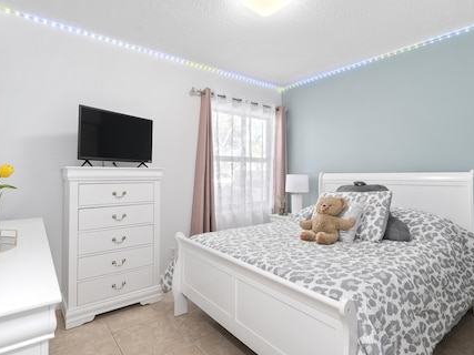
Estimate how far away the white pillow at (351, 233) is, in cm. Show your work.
Opposite edges: (356, 202), (343, 242)
Actual span: about 31.6 cm
Span in pixels = sqrt((356 - 343)^2 + (242 - 202)^2) = 42 px
Focal length: about 270 px
Distance from the camera = focal length * actual span / span in pixels = 270 * 31.6 / 42 = 203.1 cm
